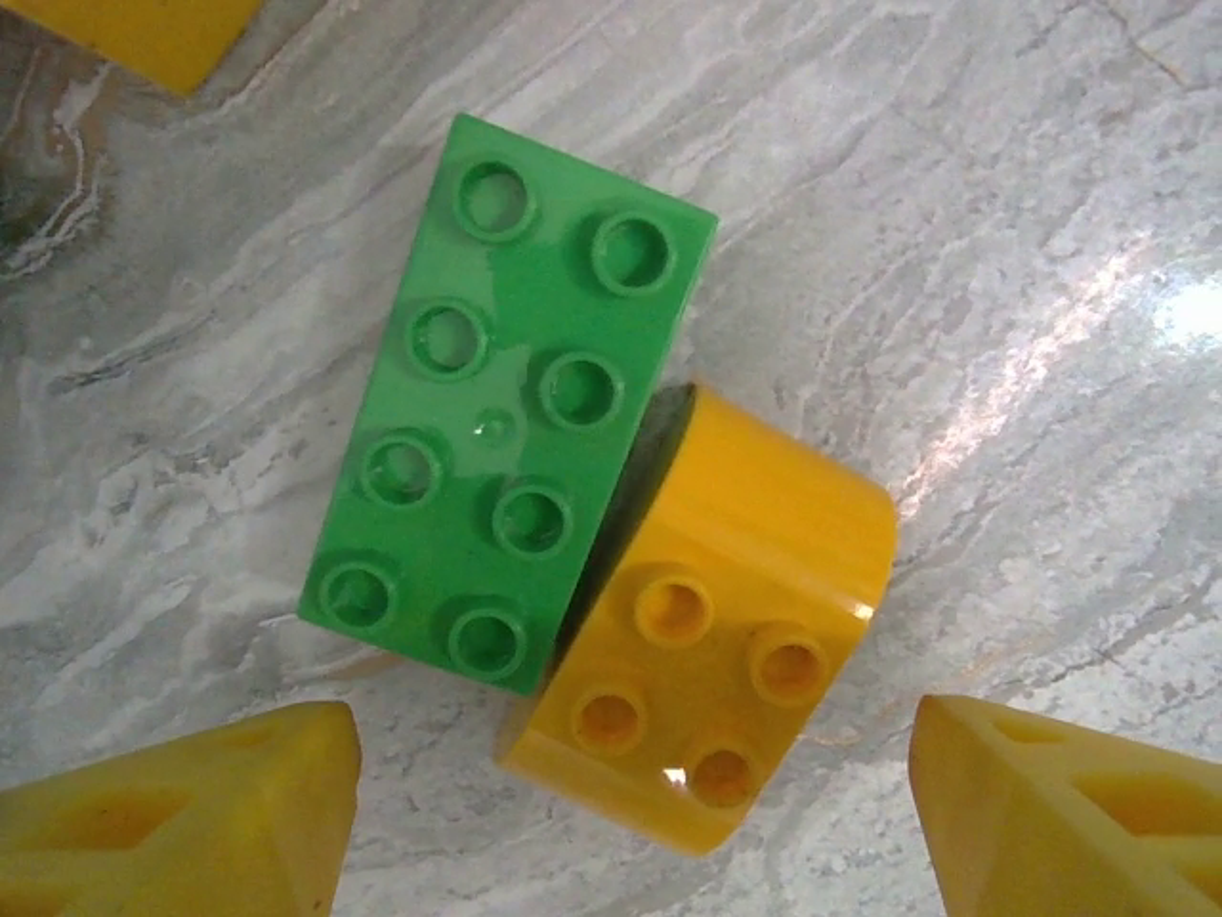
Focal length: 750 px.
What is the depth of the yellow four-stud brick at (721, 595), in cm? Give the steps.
Physical size ≈ 5.7 cm
Edge pixels: (615, 819), (795, 441)
Size in pixels = √((795 − 615)² + (819 − 441)²) = 419 px
Distance = focal length × physical size / size in pixels = 750 × 5.7 / 419 = 10.2 cm
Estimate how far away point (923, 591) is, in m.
0.112
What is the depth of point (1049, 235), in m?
0.102
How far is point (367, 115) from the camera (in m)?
0.099
